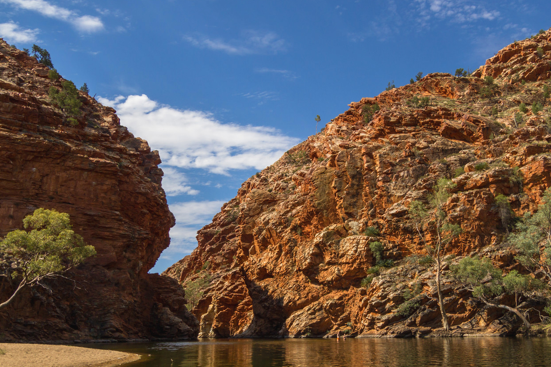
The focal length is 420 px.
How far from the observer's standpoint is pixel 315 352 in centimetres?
3161

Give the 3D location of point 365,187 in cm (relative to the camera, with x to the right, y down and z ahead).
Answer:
(1569, 83, 7243)

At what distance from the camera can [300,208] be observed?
77.6 metres

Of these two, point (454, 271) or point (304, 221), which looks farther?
point (304, 221)

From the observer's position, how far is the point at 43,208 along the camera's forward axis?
51.5m

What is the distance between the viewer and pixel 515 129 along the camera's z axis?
69325mm

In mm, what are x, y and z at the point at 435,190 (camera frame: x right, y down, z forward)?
(25239, 1210, 65372)

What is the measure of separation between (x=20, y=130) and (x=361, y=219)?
165ft

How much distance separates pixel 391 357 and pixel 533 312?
33.5 meters

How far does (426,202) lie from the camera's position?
65.8m

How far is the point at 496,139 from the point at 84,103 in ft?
236

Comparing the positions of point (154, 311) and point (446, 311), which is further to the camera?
point (154, 311)

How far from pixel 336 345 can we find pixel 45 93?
191 feet

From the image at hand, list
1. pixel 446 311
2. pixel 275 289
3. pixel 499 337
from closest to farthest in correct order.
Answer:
1. pixel 499 337
2. pixel 446 311
3. pixel 275 289

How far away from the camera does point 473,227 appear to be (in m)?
59.0

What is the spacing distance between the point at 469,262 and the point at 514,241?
575 centimetres

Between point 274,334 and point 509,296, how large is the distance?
39.7 meters

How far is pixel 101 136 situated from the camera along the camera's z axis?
6759cm

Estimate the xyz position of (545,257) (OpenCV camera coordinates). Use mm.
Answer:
(30524, 8332, 45319)

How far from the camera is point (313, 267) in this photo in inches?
2773

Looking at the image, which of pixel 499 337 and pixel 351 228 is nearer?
pixel 499 337

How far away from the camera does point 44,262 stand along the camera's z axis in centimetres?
4025

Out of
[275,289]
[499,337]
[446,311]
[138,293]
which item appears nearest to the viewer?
[499,337]
